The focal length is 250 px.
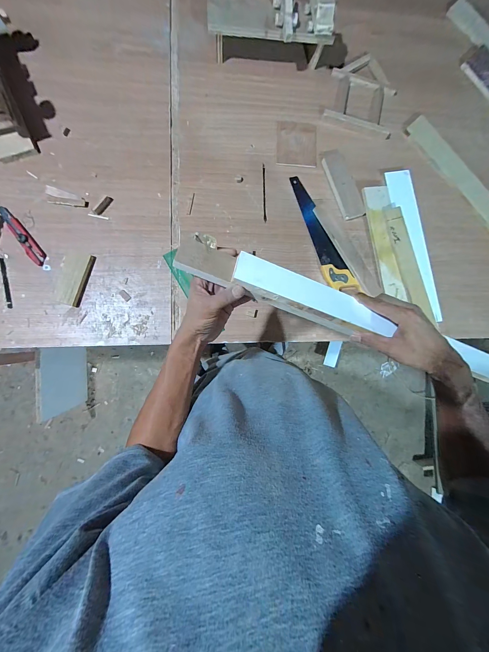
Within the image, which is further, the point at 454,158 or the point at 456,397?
the point at 454,158

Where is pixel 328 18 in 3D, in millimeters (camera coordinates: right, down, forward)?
(206, -753, 619)

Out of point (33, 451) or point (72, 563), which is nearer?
point (72, 563)

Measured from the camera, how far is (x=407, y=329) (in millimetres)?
351

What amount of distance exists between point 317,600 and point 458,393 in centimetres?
31.5

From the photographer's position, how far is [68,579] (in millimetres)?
177

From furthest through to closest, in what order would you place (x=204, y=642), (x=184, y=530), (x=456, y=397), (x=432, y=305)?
1. (x=432, y=305)
2. (x=456, y=397)
3. (x=184, y=530)
4. (x=204, y=642)

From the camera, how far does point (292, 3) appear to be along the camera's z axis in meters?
0.61

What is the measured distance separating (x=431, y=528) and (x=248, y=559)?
0.458 feet

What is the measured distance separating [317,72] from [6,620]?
3.782 feet

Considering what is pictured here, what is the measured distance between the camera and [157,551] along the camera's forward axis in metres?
0.17

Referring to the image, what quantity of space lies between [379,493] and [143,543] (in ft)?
0.61

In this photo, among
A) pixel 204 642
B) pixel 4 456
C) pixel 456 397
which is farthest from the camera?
pixel 4 456

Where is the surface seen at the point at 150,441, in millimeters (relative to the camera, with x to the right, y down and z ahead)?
(-141, 173, 378)

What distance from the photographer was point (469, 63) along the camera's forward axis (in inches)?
30.22

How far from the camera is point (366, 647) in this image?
0.12 metres

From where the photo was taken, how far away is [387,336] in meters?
0.39

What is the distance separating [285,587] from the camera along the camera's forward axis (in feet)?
0.48

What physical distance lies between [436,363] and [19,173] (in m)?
0.98

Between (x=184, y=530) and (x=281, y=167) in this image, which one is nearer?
(x=184, y=530)

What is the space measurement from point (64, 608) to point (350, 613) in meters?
0.18

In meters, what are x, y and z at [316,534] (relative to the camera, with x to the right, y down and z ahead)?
(0.050, 0.145, 0.175)

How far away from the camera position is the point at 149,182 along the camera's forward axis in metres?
0.69
